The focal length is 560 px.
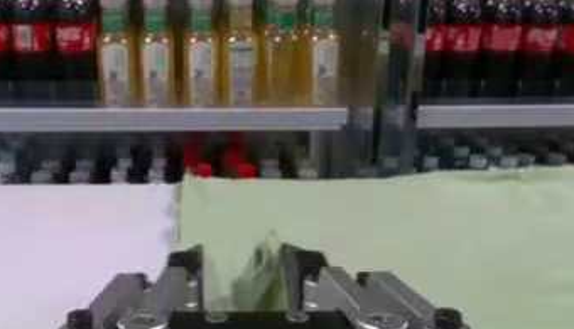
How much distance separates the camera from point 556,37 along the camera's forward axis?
3.499ft

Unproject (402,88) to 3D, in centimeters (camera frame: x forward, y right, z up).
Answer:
(89.5, 17.6, 12.0)

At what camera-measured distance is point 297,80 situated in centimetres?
99.9

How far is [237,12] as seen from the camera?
3.093 ft

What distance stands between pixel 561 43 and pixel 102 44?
828 mm

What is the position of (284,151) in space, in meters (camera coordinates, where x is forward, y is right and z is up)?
(1.218, -0.010, 0.030)

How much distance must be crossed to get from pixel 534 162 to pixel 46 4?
40.74 inches

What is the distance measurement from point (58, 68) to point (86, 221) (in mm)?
635

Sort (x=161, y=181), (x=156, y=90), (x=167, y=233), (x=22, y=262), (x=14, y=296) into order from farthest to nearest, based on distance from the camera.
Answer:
1. (x=161, y=181)
2. (x=156, y=90)
3. (x=167, y=233)
4. (x=22, y=262)
5. (x=14, y=296)

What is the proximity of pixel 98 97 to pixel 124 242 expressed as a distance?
660mm

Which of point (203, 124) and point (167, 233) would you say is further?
point (203, 124)

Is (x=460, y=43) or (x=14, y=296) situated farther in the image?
(x=460, y=43)

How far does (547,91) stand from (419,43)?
1.190 feet

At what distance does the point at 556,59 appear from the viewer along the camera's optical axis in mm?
1090

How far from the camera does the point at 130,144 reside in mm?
1177

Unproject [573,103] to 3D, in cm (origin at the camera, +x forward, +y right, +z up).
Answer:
(109.8, 52.1, 11.5)

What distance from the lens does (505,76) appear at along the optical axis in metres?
1.075

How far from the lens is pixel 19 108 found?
2.906 feet

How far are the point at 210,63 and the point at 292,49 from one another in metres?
0.150

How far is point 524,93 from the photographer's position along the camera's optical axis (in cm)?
109.6

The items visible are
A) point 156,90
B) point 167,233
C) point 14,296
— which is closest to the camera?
point 14,296

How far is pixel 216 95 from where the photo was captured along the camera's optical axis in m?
0.972

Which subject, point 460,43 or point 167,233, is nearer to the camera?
point 167,233
